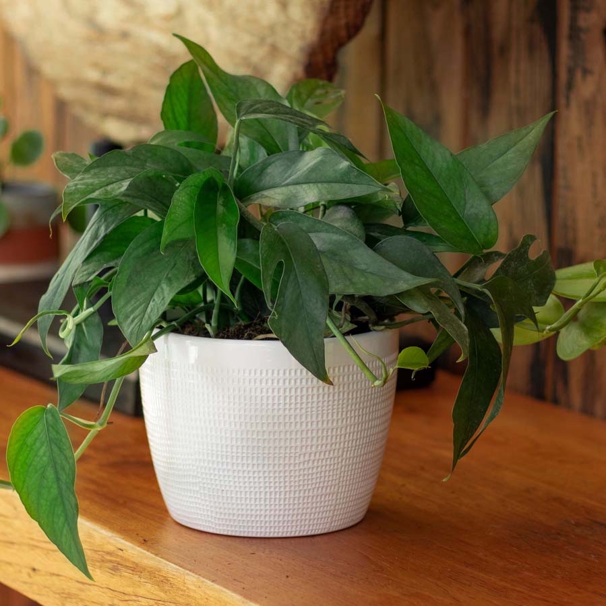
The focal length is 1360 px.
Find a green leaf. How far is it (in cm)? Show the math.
Location: (46, 478)
Opposite edges: (29, 408), (88, 577)
Span in the image = sqrt((88 - 29)**2 + (577 - 408)**2) = 179 px
Real span ~ 10.6 cm
Depth = focal length * real span / span in the image = 1360 * 10.6 / 179 = 80.5 cm
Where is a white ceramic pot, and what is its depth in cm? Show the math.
Location: (265, 433)
Opposite edges: (146, 423), (383, 443)
Span in the image = sqrt((383 - 146)**2 + (443 - 423)**2) = 238 px
Real span ~ 15.1 cm
Depth = focal length * real span / span in the image = 1360 * 15.1 / 238 = 86.3 cm
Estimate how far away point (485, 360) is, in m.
0.819
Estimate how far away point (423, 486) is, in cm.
101.5
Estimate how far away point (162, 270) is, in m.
0.813
